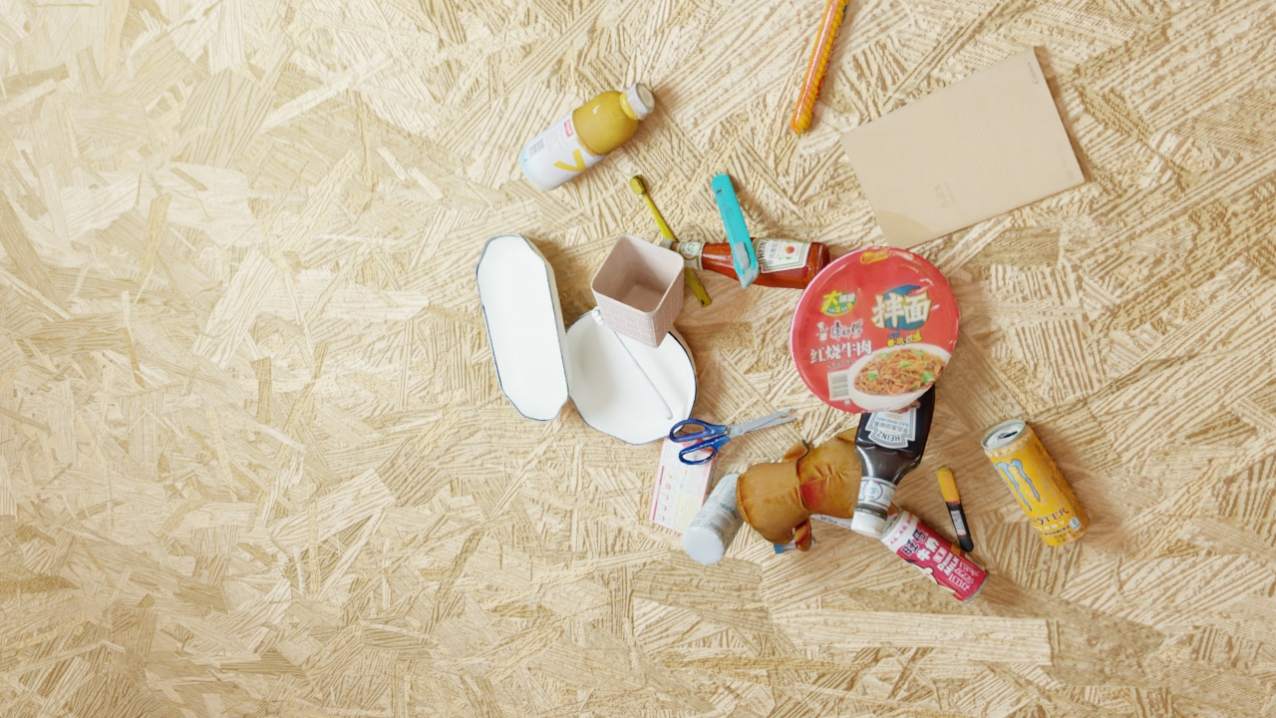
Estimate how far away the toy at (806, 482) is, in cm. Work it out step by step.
Endpoints: (736, 487), (859, 487)
Physical size: about 15.6 cm
Apparent size = 859 - 736 = 123 px
Focal length: about 910 px
Distance = focal length * physical size / apparent size = 910 * 15.6 / 123 = 115.4 cm
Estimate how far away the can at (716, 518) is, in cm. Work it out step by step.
Endpoints: (738, 474), (686, 553)
Physical size: about 12.6 cm
Apparent size = sqrt((738 - 686)^2 + (553 - 474)^2) = 95 px
Distance = focal length * physical size / apparent size = 910 * 12.6 / 95 = 120.7 cm
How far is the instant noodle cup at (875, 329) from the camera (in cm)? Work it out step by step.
Endpoints: (790, 329), (958, 329)
Physical size: about 19.1 cm
Apparent size = 958 - 790 = 168 px
Distance = focal length * physical size / apparent size = 910 * 19.1 / 168 = 103.5 cm
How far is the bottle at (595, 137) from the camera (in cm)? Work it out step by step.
Endpoints: (525, 176), (653, 92)
Physical size: about 18.6 cm
Apparent size = sqrt((653 - 525)^2 + (176 - 92)^2) = 153 px
Distance = focal length * physical size / apparent size = 910 * 18.6 / 153 = 110.6 cm
